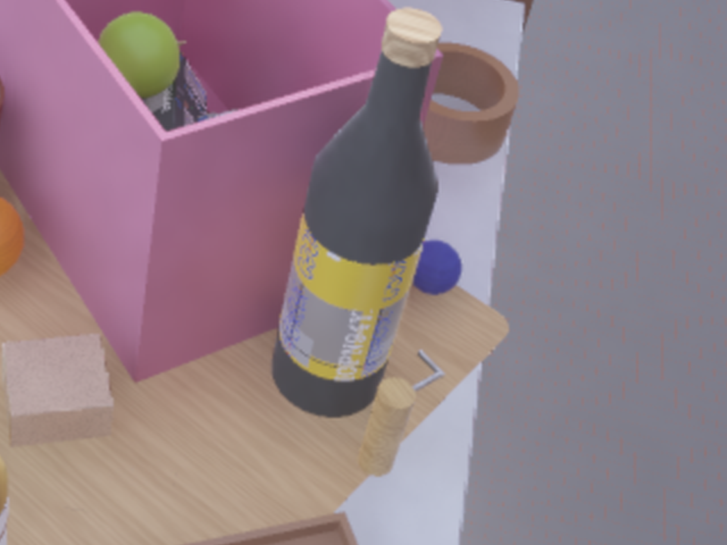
Question: Please report the distance between the lens and the ball at (437, 269). [cm] No need to be exact. Digits only.
Answer: 101

Question: What's the depth of the bottle at (362, 235) in this frame? [cm] No need to be exact. Digits only.
Answer: 82

Question: Estimate the true distance between the bottle at (362, 235) and the ball at (437, 269). [cm] No need to be exact. Digits only.
Answer: 20

Question: If I'm looking through this camera, how far away is the spot at pixel (328, 237)? [cm] No need to be exact. Digits only.
Answer: 83

Question: Who's farther from the camera here, the spot at pixel (128, 439) or the spot at pixel (548, 162)?
Answer: spot at pixel (548, 162)

Question: Compared to the spot at pixel (157, 200), how much farther from the lens is the spot at pixel (587, 21)? [cm] No need to be exact. Digits only.
Answer: 194

Question: Compute the norm of the vector from the spot at pixel (201, 425) to the spot at pixel (128, 439). [cm] No need to be exact. Digits only.
Answer: 5

Question: Determine the distance from the spot at pixel (335, 103) to the spot at pixel (328, 237). [cm] No need to be exact. Digits only.
Answer: 8

